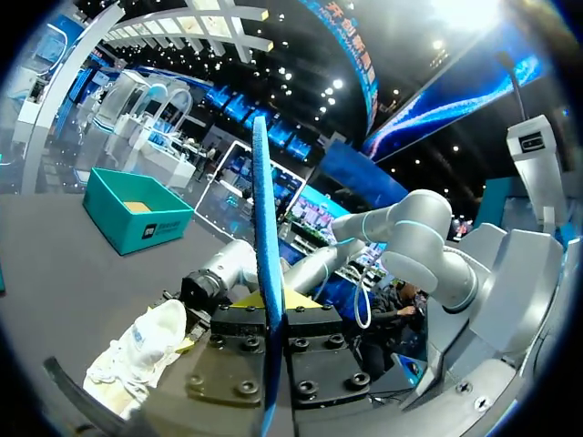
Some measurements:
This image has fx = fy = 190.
What's the difference between how far the spot at pixel (294, 61) is and how far the spot at pixel (385, 180) is from the camera? -> About 1.7 m
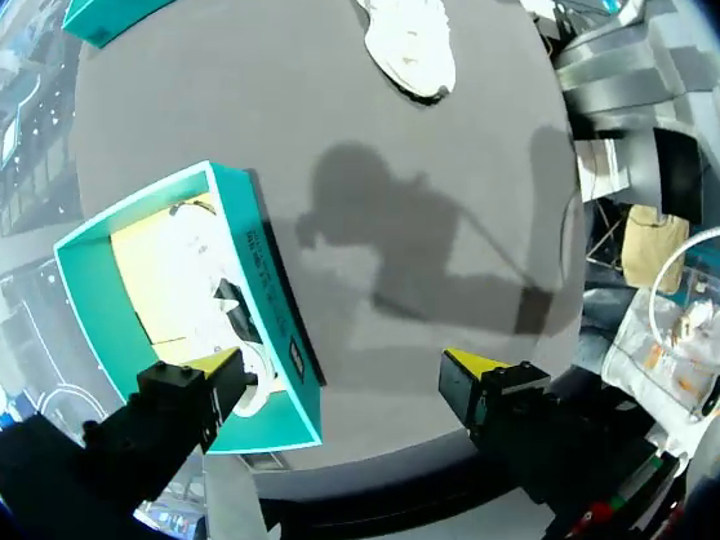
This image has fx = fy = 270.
What's the difference between how far the spot at pixel (551, 70) is and how far the spot at pixel (444, 30) is from the camera? -> About 0.1 m
